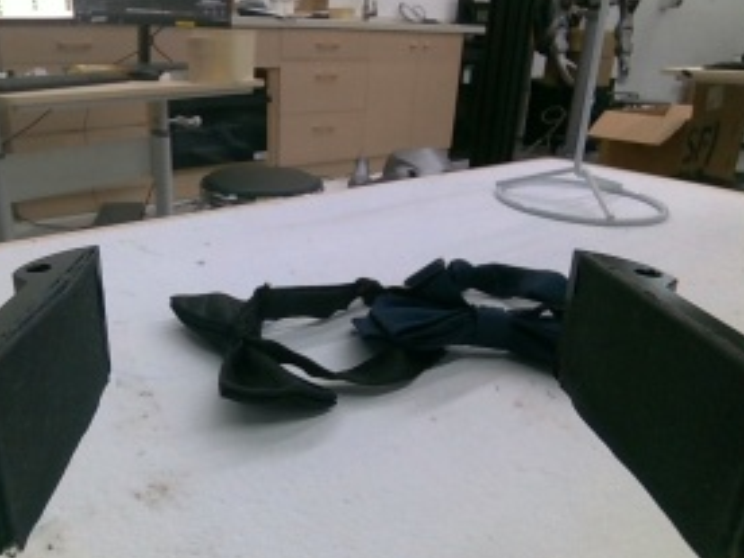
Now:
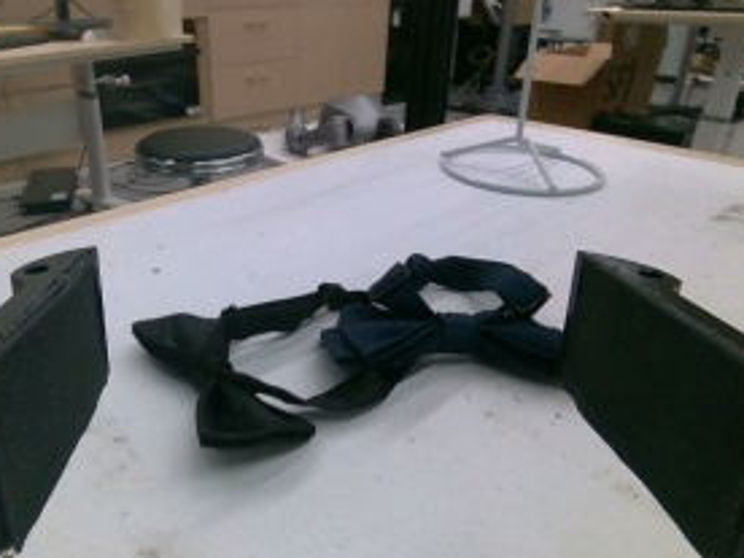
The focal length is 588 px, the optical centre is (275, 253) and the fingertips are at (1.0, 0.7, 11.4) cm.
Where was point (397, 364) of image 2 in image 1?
[425, 348]
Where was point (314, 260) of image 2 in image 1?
[356, 263]
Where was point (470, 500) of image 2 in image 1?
[489, 476]
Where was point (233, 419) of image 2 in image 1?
[255, 376]
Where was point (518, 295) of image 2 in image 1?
[559, 296]
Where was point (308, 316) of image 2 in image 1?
[343, 307]
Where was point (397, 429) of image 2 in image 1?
[421, 409]
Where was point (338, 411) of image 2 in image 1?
[362, 385]
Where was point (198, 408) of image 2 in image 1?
[222, 370]
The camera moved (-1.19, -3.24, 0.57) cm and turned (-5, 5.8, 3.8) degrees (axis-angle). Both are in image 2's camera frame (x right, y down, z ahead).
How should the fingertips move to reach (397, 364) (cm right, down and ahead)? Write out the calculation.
Same point in image 1: (425, 348)
Lens distortion: small
Without the rotation = (425, 348) rotated by (5, -5.8, -3.8) degrees = (366, 287)
Parallax in y = 287 - 364 = -77 px
Pixels from centre = 287 - 253 = 34 px
Depth = (focal length * move down - pixels from centre * move ahead) / parallax = (588 * (-3.24) - 34 * 0.57) / (-77) = (-1905.12 - 19.38) / (-77) = -1924.5 / (-77) = 25.0 cm
Right of the camera = (x - centre x) * depth / focal length = (397 - 275) * 25.0 / 588 = 5.2 cm
Down from the camera = (y - centre y) * depth / focal length = (364 - 253) * 25.0 / 588 = 4.7 cm
From the fingertips = (right, down, depth) - fingertips = (5.2, 4.7, 25.0) - (1.0, 0.7, 11.4) = (4.2, 4.0, 13.6) cm
Would the fingertips close on that exact spot? no
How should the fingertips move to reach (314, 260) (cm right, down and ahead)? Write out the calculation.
Same point in image 1: (356, 263)
Lens distortion: small
Without the rotation = (356, 263) rotated by (5, -5.8, -3.8) degrees = (295, 208)
Parallax in y = 208 - 260 = -52 px
Pixels from centre = 208 - 253 = -45 px
Depth = (focal length * move down - pixels from centre * move ahead) / parallax = (588 * (-3.24) - (-45) * 0.57) / (-52) = (-1905.12 - (-25.65)) / (-52) = -1879.47 / (-52) = 36.1 cm
Right of the camera = (x - centre x) * depth / focal length = (314 - 275) * 36.1 / 588 = 2.4 cm
Down from the camera = (y - centre y) * depth / focal length = (260 - 253) * 36.1 / 588 = 0.4 cm
From the fingertips = (right, down, depth) - fingertips = (2.4, 0.4, 36.1) - (1.0, 0.7, 11.4) = (1.4, -0.3, 24.7) cm
Would the fingertips close on that exact spot? no
